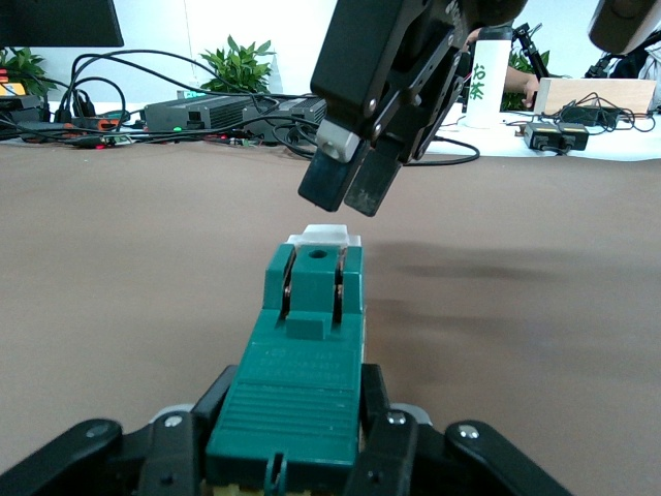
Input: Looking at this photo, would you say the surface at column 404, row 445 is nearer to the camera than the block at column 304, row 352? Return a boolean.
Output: True
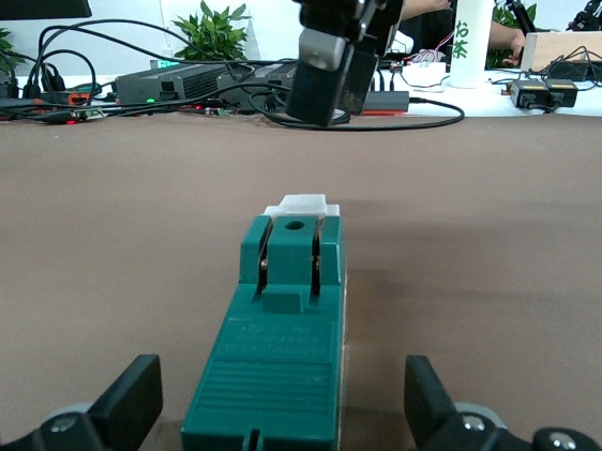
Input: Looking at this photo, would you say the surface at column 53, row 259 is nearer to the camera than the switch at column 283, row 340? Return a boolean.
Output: False
